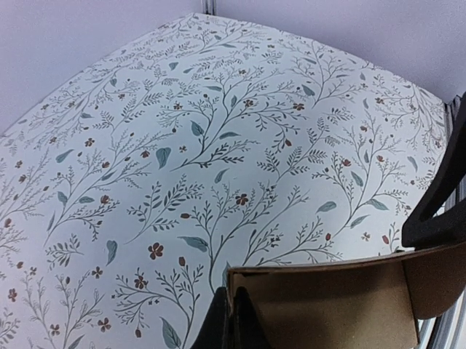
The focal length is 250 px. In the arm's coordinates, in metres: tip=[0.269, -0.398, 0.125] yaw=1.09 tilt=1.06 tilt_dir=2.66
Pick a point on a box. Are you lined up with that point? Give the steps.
Box: pixel (360, 303)
Where the gripper would land if lowered vertically: (231, 298)
Error right in the image ≈ 0.070 m
Error up in the image ≈ -0.006 m
Image right, in the arm's axes = (cos(yaw), sin(yaw)) = (cos(1.09), sin(1.09)) = (0.462, 0.887)
Image up, in the arm's axes = (-sin(yaw), cos(yaw)) = (-0.887, 0.462)
Move = error right * image right + error up * image up = 0.070 * (0.462, 0.887) + (-0.006) * (-0.887, 0.462) = (0.038, 0.059) m
Goal = tip + move = (0.269, -0.398) + (0.038, 0.059) = (0.307, -0.339) m
Distance to move = sqrt(0.038^2 + 0.059^2) = 0.070 m
Lined up (within 0.02 m)? 0.070 >= 0.02, so no
